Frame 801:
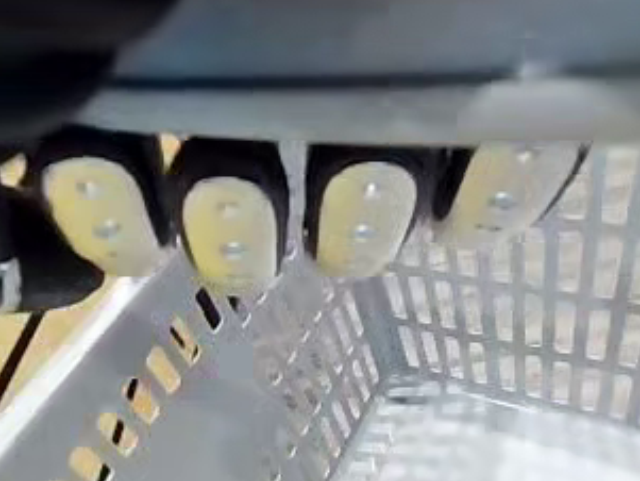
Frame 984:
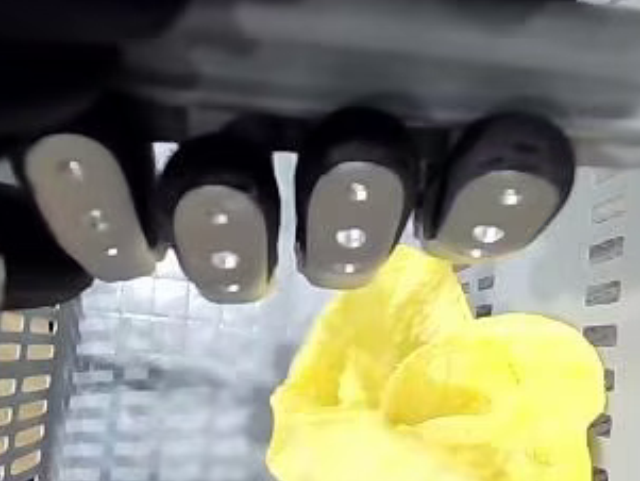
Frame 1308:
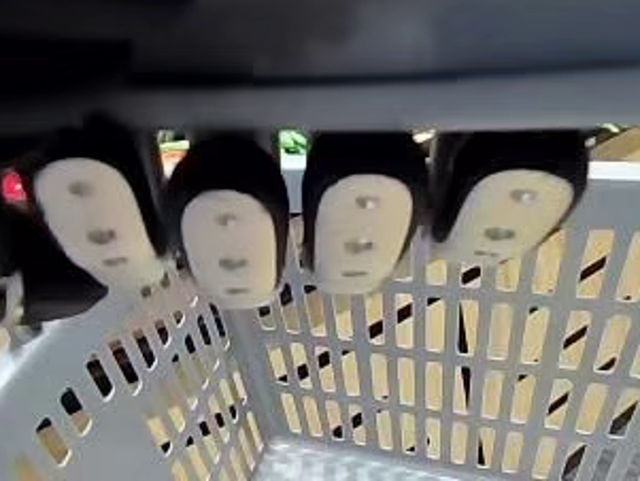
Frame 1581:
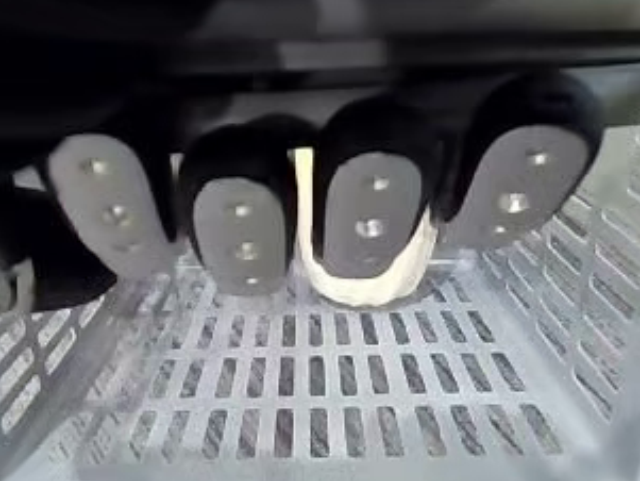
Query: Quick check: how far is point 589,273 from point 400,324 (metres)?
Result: 0.100m.
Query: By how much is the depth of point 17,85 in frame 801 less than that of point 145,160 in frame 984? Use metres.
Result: 0.022m.
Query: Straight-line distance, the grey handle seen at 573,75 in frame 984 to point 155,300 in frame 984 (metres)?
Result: 0.300m.
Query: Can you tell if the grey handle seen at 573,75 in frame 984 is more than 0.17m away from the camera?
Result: No.
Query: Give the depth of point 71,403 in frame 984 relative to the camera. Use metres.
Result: 0.326m.
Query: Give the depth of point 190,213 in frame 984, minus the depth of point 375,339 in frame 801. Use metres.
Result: -0.272m.
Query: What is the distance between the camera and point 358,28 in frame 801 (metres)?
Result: 0.062m.
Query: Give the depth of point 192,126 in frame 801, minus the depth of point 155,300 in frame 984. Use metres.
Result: -0.269m.
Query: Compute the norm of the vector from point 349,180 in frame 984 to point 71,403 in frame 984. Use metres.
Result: 0.299m.
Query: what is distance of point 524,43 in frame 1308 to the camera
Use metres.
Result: 0.066m.
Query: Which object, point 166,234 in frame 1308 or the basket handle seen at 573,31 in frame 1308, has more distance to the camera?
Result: Point 166,234 in frame 1308.
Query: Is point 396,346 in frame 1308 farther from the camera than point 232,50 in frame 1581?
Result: Yes.
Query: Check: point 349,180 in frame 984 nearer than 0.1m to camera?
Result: Yes.
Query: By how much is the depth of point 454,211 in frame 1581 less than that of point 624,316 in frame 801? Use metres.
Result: 0.193m.
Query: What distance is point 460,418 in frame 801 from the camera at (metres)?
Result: 0.352m.
